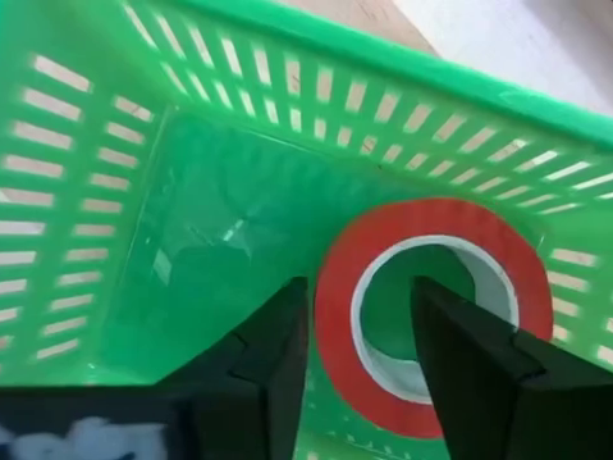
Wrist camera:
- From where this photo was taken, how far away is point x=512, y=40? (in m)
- 0.129 m.
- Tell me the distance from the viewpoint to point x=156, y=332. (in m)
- 0.136 m.
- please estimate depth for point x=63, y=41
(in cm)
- 9.2 cm.
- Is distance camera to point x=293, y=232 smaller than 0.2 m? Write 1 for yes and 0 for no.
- 1
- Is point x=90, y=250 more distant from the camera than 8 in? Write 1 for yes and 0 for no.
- 0
